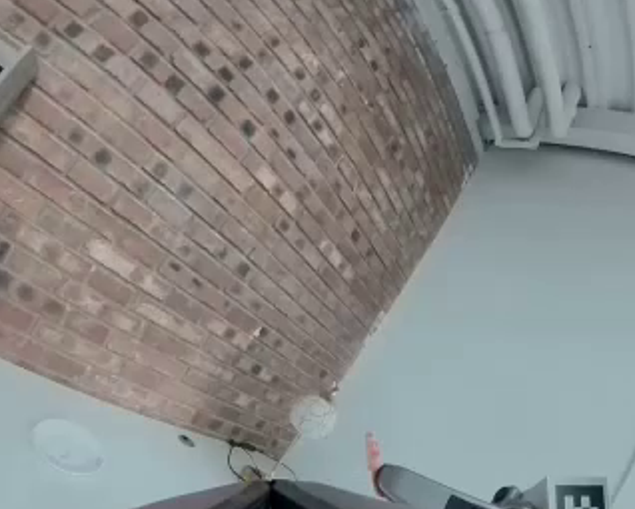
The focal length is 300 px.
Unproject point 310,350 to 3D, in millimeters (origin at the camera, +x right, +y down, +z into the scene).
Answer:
(-21, 351, 1080)

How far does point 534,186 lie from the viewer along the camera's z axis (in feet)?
4.81

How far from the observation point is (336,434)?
1.11 metres

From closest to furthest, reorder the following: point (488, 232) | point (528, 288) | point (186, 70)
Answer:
point (186, 70), point (528, 288), point (488, 232)

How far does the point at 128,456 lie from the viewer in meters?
0.49

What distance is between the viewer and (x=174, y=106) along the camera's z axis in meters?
0.67

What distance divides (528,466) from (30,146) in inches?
65.49

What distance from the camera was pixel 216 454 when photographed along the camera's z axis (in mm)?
768

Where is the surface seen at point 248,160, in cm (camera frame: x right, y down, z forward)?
(-17.7, -25.5, 81.1)

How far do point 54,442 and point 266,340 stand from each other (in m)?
0.67

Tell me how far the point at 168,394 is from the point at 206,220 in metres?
0.51

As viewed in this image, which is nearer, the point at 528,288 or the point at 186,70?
the point at 186,70

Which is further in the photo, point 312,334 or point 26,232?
point 312,334

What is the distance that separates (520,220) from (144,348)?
5.375ft

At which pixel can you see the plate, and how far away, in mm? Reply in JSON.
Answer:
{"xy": [64, 448], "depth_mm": 365}

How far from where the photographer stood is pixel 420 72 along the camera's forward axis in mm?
1238

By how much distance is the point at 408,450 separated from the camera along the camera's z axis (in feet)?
3.21

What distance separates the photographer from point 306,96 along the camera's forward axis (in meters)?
0.90
